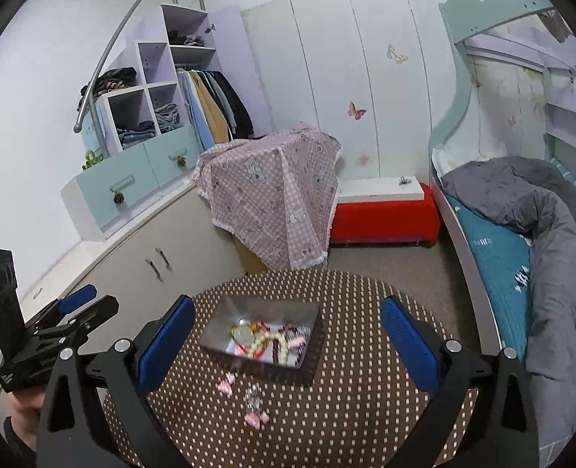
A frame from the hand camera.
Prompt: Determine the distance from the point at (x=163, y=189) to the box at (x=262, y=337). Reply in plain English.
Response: The direct distance between the point at (x=163, y=189) and the box at (x=262, y=337) works out to 95.5 cm.

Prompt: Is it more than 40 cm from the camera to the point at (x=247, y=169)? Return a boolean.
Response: True

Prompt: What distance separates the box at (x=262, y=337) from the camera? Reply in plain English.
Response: The depth at the box at (x=262, y=337) is 31.9 cm.

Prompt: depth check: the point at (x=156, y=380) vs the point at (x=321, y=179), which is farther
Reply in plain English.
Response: Between the point at (x=156, y=380) and the point at (x=321, y=179), the object deeper in the scene is the point at (x=321, y=179).

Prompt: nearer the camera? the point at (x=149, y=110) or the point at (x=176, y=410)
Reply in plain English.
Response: Comparing how far the point at (x=149, y=110) and the point at (x=176, y=410) are from the camera, the nearer is the point at (x=176, y=410).

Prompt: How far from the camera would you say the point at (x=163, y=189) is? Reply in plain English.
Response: In this image, the depth of the point at (x=163, y=189) is roughly 99.7 cm.

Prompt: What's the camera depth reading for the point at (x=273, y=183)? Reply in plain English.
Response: The depth at the point at (x=273, y=183) is 100.9 cm.

